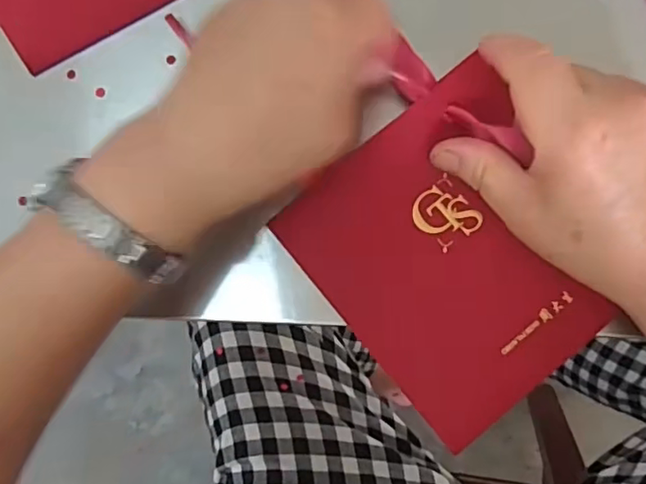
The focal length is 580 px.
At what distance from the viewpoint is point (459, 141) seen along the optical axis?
0.869 feet

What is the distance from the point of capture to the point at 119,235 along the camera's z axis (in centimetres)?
20.7

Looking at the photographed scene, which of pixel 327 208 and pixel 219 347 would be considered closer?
pixel 327 208

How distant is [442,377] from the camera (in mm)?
266

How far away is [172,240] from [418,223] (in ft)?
0.39

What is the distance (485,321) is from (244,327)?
26.9 cm

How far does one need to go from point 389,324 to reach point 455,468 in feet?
2.82

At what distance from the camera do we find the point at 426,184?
278 millimetres

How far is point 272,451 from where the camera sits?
0.47 meters

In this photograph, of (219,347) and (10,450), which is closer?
(10,450)

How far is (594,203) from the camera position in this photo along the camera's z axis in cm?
22.1

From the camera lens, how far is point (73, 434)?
109.0cm

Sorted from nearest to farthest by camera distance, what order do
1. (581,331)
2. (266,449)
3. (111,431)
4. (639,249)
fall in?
1. (639,249)
2. (581,331)
3. (266,449)
4. (111,431)

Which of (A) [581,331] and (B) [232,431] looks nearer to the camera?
(A) [581,331]

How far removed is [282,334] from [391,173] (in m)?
0.26

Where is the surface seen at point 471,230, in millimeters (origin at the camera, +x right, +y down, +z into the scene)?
(72, -5, 276)

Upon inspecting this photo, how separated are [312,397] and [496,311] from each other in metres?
0.25

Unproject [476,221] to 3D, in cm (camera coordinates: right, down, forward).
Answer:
(7.5, -1.0, 27.6)

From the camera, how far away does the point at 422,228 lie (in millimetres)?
277

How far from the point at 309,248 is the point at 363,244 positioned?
0.083ft

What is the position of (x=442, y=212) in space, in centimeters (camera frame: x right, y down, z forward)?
(5.8, -1.4, 27.9)

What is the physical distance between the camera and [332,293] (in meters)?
0.27

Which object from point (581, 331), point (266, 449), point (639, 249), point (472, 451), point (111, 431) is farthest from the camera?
point (111, 431)
